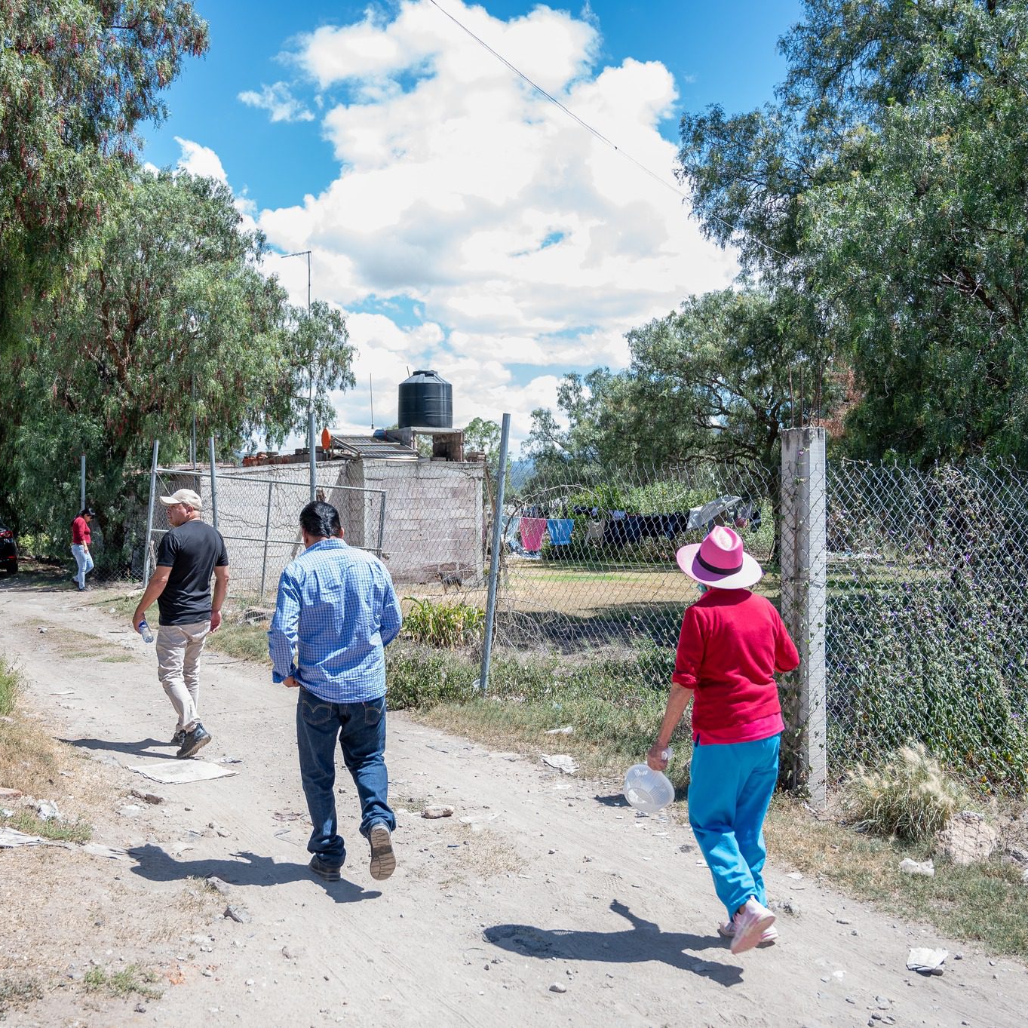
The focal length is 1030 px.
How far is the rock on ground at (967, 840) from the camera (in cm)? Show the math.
Edges: (948, 820), (988, 858)
True size ~ 27.6 cm
Size in the image = sqrt((988 - 948)**2 + (858 - 820)**2) = 55 px
Distance from the camera = focal length * true size / size in the image = 1030 * 27.6 / 55 = 516.9 cm
